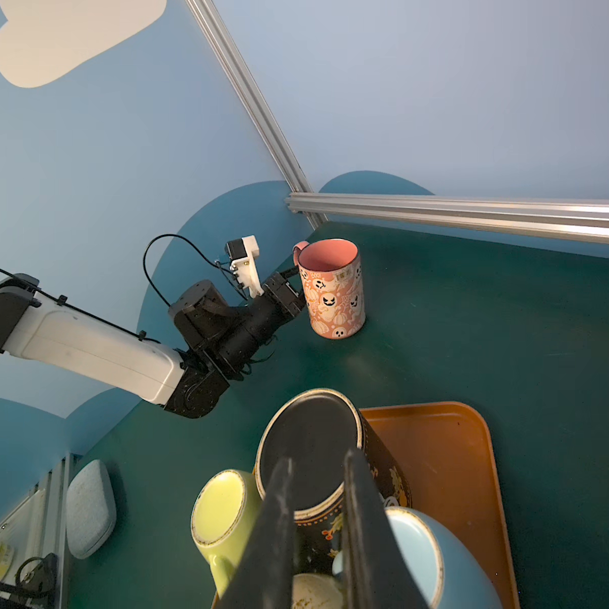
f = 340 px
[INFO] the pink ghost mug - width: 7.9 centimetres
